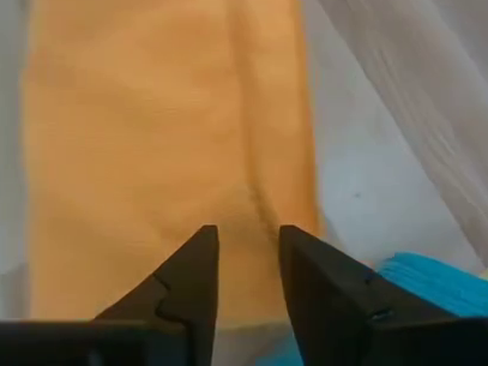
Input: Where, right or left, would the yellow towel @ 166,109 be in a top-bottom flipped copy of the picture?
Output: left
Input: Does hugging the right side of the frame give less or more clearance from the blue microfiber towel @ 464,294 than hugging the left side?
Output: less
